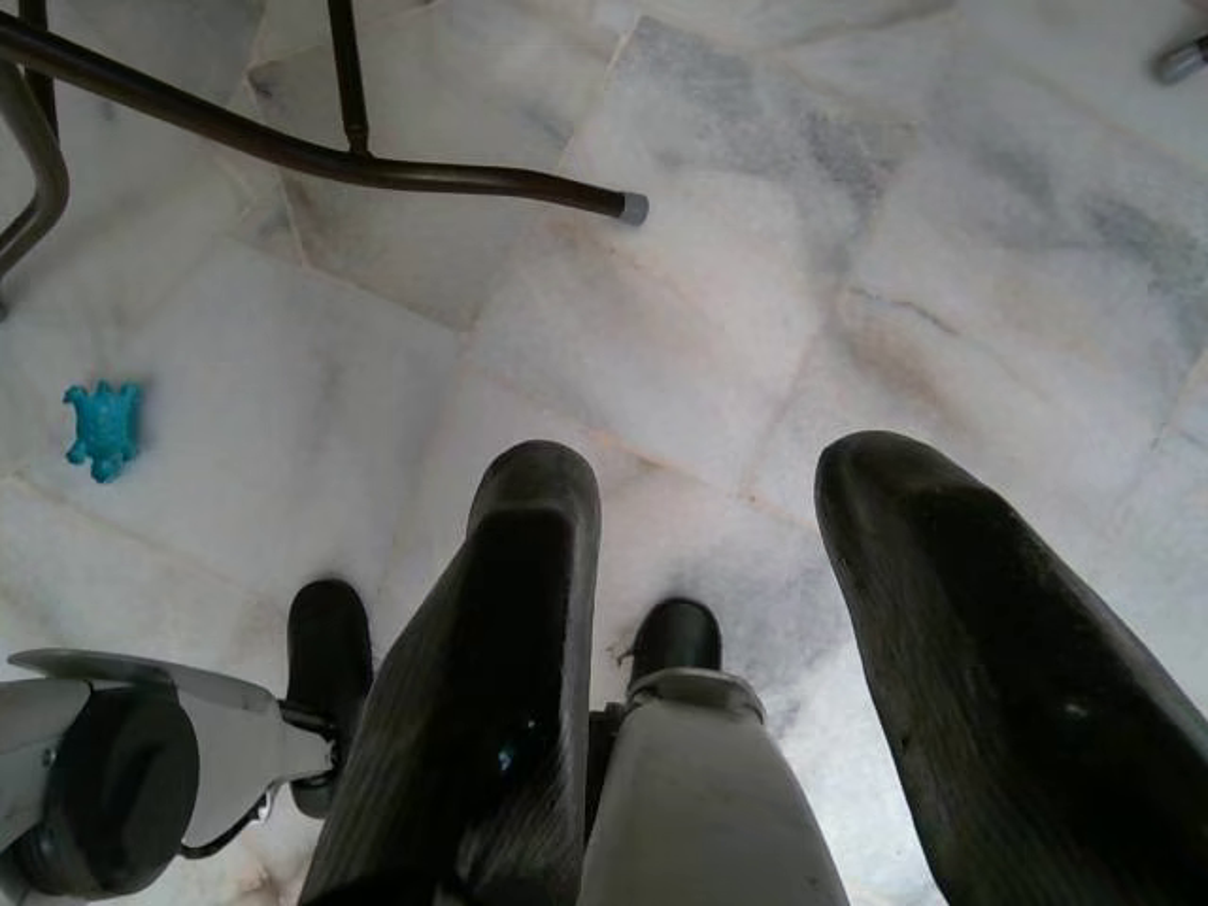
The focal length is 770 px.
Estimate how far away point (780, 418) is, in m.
0.634
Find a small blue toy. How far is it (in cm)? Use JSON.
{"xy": [100, 429], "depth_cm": 66.6}
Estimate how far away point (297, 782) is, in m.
0.548
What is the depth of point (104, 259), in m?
0.682
